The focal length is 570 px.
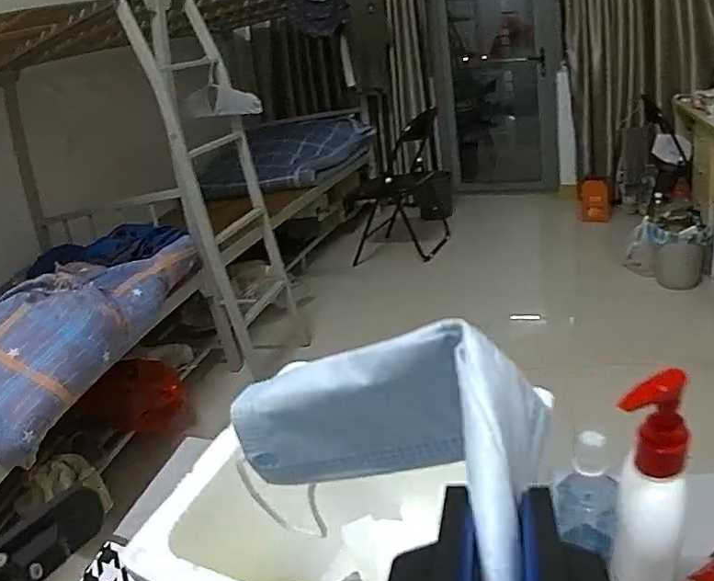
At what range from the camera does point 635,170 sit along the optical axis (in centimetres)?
295.1

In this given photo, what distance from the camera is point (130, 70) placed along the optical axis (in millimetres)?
2822

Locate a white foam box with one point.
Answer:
(201,559)

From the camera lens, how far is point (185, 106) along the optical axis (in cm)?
197.2

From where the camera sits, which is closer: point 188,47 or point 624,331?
point 624,331

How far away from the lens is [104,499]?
1.54 metres

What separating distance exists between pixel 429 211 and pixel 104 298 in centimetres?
235.9

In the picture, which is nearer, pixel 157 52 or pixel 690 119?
pixel 157 52

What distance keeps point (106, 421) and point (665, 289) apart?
2.33 m

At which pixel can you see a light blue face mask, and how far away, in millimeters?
(394, 412), 160 millimeters

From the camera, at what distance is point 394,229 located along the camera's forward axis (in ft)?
11.39

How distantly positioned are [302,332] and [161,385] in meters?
0.71

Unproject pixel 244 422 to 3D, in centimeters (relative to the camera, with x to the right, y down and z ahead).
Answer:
(-3.8, 4.1, 17.9)

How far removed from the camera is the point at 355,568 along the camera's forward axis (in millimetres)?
366

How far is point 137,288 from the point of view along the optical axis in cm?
166.5

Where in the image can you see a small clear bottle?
[587,495]

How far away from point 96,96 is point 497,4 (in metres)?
2.53

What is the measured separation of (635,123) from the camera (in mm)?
3016

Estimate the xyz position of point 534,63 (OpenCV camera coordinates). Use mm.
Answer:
(1099, -1545, 3432)

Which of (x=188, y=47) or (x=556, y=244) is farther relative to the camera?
(x=188, y=47)
